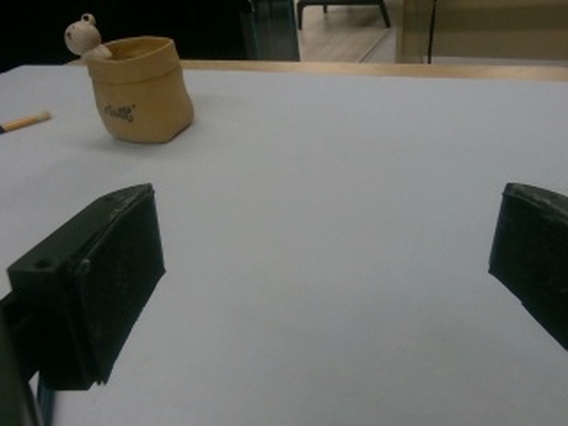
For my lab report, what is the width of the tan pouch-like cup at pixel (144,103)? Width-wise, the tan pouch-like cup at pixel (144,103) comes in at 78mm.
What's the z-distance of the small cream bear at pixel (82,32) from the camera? The small cream bear at pixel (82,32) lies at roughly 310mm from the camera.
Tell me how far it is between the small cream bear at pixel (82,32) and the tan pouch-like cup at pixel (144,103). Measured in 3D, the distance from the small cream bear at pixel (82,32) to the tan pouch-like cup at pixel (144,103) is 71mm.
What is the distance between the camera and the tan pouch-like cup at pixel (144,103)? From the lens, the tan pouch-like cup at pixel (144,103) is about 329mm away.
